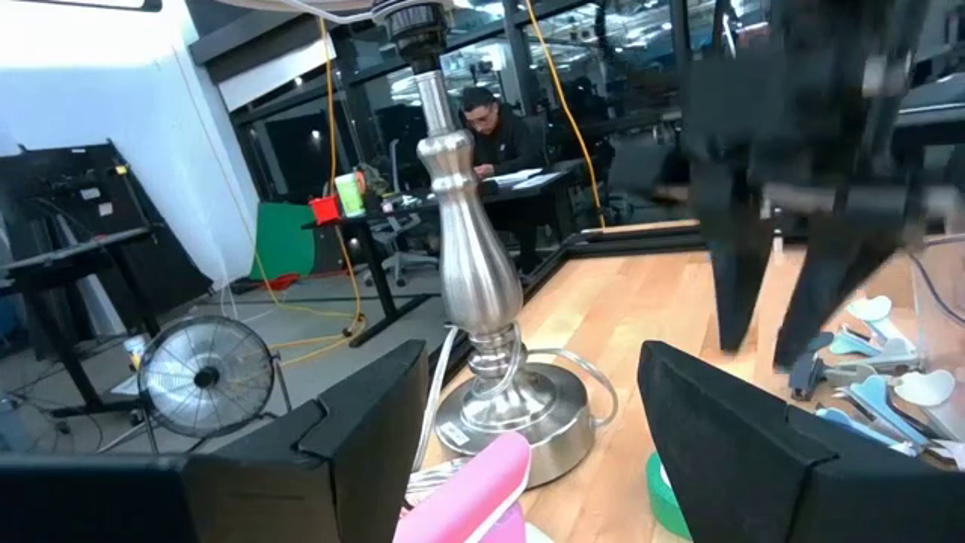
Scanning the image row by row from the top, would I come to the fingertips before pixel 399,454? yes
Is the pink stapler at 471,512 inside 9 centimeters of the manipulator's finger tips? no
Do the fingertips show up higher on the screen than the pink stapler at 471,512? yes
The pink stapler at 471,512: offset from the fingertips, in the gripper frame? left by 1.8 centimeters, down by 13.9 centimeters, forward by 9.3 centimeters
